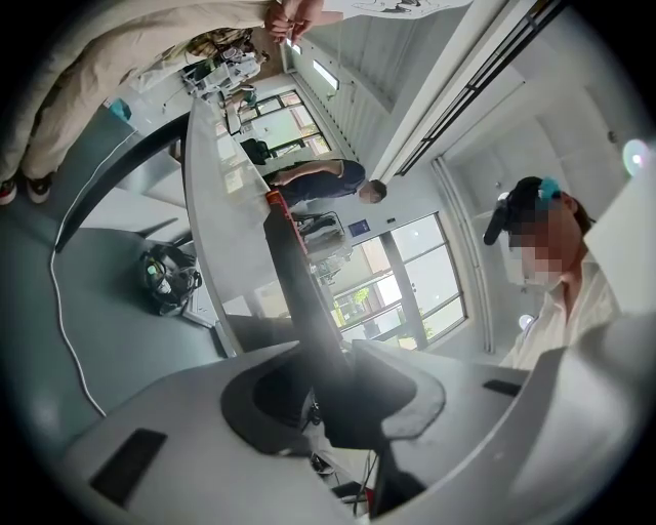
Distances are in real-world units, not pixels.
### What's the straight distance from pixel (x=383, y=273) over to pixel (x=431, y=303)?
~1.53 meters

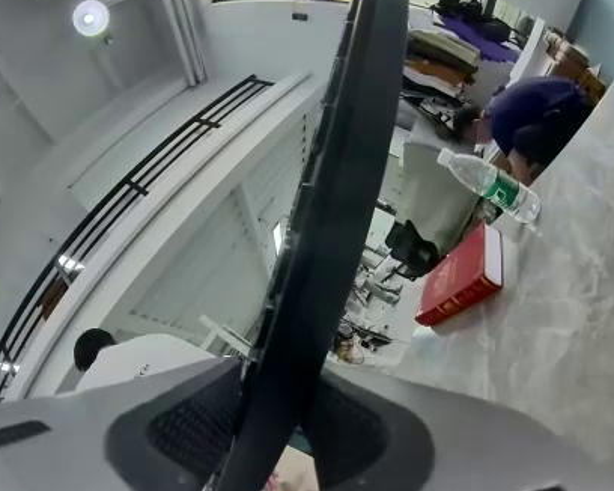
### What's the straight distance from pixel (x=322, y=301) over to pixel (x=259, y=407)?
~0.05 meters

